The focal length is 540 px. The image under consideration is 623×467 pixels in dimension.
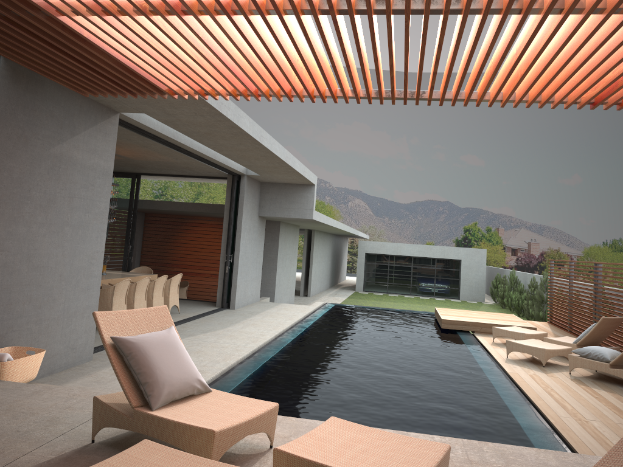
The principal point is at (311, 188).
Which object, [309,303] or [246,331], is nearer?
[246,331]

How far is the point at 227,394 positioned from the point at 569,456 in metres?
2.49

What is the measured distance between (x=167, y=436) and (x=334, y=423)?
101 centimetres

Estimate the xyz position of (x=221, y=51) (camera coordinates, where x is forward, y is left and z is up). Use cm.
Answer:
(423, 71, 107)

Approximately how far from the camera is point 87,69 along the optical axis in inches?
187

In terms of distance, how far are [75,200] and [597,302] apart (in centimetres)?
1035

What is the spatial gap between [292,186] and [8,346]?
9.55 m

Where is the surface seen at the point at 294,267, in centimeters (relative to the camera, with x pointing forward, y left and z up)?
(1981, 64, -293)

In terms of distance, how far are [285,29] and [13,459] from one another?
10.2 ft

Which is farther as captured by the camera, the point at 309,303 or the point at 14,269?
the point at 309,303

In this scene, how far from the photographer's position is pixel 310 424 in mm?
4155

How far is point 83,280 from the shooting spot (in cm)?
665

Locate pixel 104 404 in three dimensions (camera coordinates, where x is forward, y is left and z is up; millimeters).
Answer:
(3478, 1340, -1396)

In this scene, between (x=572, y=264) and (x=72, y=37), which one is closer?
(x=72, y=37)

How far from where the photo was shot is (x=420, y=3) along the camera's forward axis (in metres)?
3.19

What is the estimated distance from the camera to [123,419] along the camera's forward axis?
11.1ft

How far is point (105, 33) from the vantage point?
3847mm

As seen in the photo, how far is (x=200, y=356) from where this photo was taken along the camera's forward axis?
25.0ft

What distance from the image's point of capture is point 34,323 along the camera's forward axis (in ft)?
19.0

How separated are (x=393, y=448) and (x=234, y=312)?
9.68 metres

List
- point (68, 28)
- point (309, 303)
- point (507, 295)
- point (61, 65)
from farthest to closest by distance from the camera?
point (507, 295) > point (309, 303) > point (61, 65) > point (68, 28)

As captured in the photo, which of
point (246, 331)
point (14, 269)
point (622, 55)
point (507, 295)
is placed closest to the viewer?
point (622, 55)

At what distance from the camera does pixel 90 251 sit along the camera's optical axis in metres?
6.76
